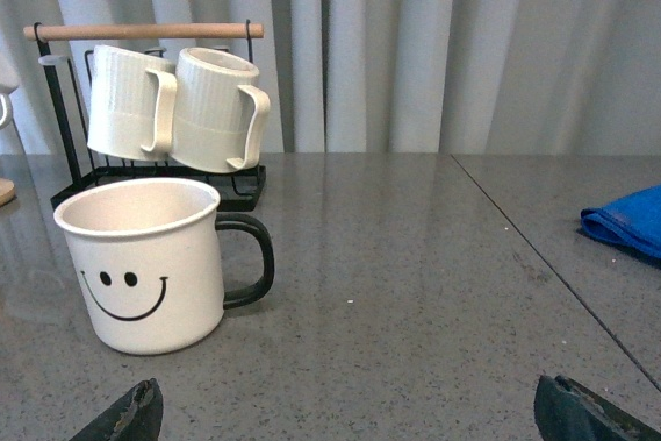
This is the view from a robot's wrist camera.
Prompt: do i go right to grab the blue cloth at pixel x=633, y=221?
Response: yep

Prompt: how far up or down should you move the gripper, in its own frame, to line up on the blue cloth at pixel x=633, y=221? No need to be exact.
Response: down 8cm

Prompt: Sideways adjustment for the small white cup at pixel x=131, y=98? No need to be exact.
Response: left 16cm

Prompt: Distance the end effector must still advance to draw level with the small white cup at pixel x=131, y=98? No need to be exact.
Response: 39cm

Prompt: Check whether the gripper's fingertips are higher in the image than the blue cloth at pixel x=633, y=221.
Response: nope

